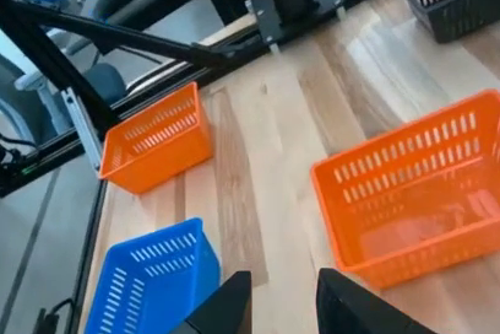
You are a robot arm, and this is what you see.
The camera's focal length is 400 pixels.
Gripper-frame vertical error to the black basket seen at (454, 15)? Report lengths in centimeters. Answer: 11.3 centimeters up
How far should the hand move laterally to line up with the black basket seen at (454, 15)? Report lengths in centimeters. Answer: 20.8 centimeters right
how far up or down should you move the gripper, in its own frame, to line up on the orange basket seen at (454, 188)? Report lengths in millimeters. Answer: 33 millimeters down
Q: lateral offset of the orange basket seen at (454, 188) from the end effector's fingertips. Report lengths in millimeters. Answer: 158 millimeters right
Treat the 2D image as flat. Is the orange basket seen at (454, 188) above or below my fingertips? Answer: above
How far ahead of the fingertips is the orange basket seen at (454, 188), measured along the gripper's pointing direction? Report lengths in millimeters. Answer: 217 millimeters
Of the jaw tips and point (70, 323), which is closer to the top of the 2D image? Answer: the jaw tips
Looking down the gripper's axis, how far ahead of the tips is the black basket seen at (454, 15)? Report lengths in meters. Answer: 0.374 meters
